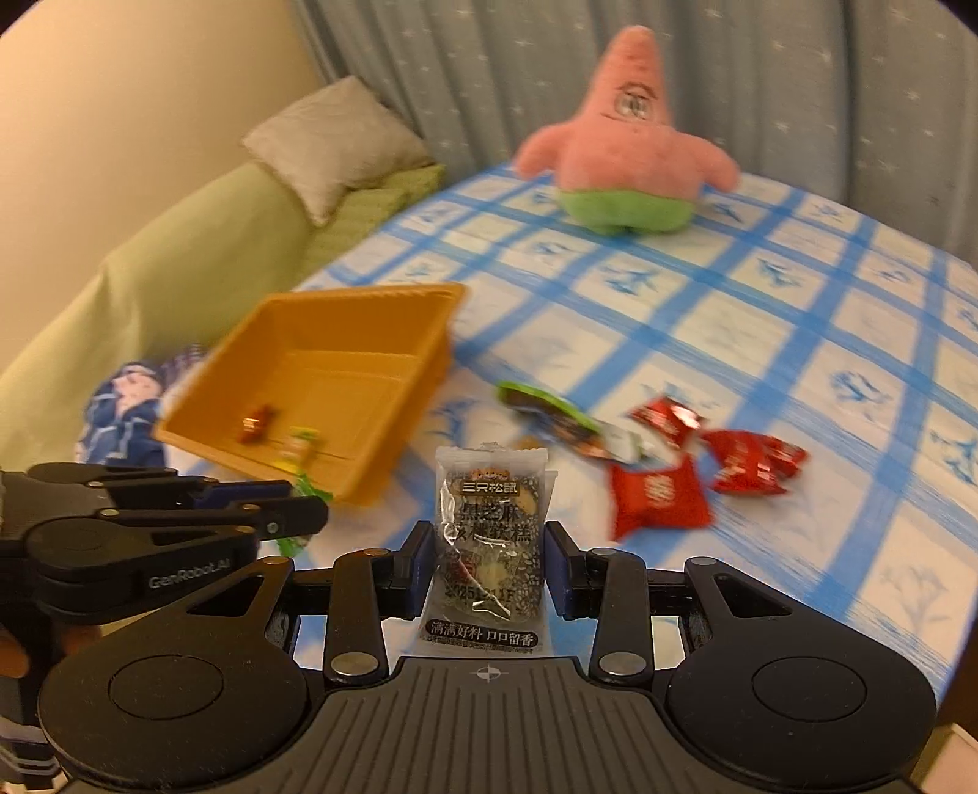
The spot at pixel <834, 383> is 0.0cm above the table.
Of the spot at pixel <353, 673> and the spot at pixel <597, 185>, the spot at pixel <353, 673> is higher.
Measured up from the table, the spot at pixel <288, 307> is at 5.6cm.
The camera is 26.4cm above the table.
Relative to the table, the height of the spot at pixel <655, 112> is 14.2cm.
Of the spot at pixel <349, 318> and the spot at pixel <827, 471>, the spot at pixel <349, 318> is higher.
